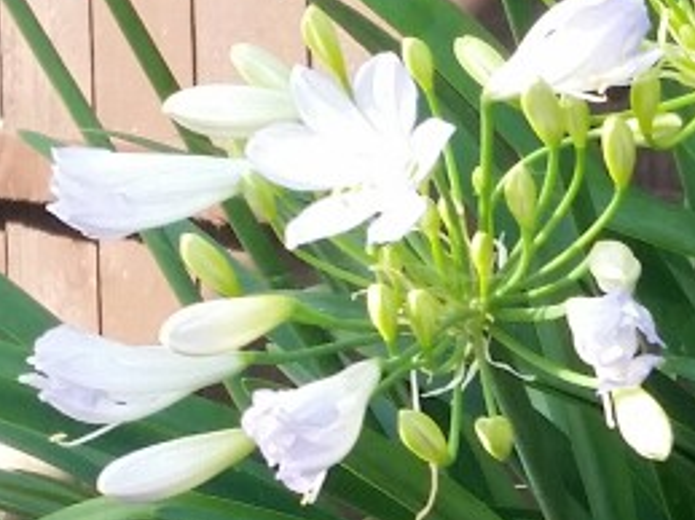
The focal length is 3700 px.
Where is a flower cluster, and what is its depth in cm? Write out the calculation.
Position in the image: (385, 247)
Endpoints: (36, 376), (637, 140)
Span in the image = √((637 − 36)² + (376 − 140)²) = 646 px
Real span ≈ 26.4 cm
Distance from the camera = focal length × real span ÷ span in the image = 3700 × 26.4 ÷ 646 = 151.2 cm
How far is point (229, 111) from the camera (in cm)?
155.9
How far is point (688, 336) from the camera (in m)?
2.089
